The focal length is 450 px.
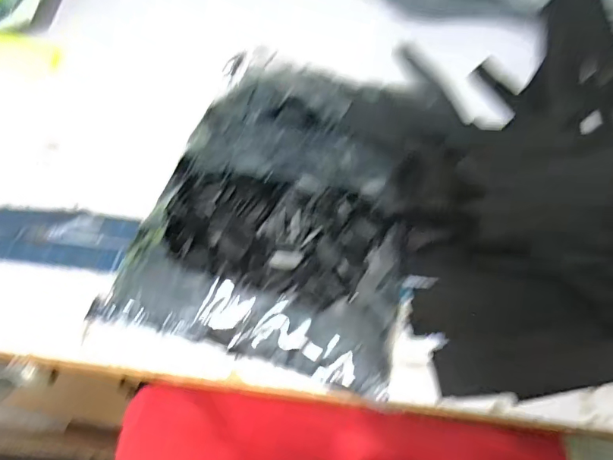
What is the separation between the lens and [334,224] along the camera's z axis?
0.43m

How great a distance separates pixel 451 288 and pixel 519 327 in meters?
0.07

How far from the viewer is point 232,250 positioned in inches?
17.57

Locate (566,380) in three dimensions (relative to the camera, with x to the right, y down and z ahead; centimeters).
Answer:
(22.3, 12.9, 40.5)

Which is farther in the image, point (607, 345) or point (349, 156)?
point (349, 156)

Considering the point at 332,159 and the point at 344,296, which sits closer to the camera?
the point at 344,296

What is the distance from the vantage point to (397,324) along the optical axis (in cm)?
43.7

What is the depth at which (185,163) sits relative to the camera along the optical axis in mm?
486

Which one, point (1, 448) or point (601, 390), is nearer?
point (601, 390)

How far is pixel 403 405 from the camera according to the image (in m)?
0.40

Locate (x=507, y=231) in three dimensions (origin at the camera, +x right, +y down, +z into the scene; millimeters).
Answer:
(182, 2, 424)

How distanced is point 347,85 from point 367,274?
0.25 meters

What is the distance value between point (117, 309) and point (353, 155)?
280 millimetres

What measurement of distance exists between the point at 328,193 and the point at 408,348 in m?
0.16

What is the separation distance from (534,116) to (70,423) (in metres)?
1.14

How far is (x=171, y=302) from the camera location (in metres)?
0.40

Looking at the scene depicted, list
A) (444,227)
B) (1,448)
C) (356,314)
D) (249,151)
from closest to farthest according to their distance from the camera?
(356,314)
(444,227)
(249,151)
(1,448)

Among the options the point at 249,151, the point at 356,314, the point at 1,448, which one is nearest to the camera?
the point at 356,314

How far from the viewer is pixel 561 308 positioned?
411mm

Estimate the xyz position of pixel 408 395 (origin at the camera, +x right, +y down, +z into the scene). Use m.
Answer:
(0.089, 0.144, 0.403)

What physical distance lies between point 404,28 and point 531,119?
10.34 inches

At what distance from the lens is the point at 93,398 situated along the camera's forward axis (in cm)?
106.5

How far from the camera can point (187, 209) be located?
0.48 metres
